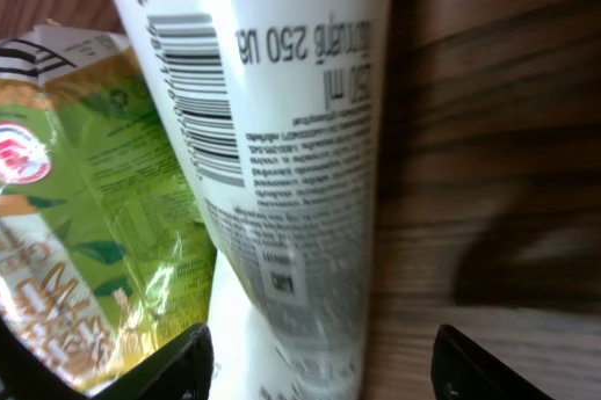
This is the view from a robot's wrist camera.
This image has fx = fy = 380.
**how far ahead of the gripper tips is the green packet at pixel column 85, row 249 along its axis
Use cm. Digits only.**
2.5

**To get the tool pointing straight at the green packet at pixel column 85, row 249, which way do I go and by how much in cm? Digits only. Count right and up as positive.**
-7.1, +1.3

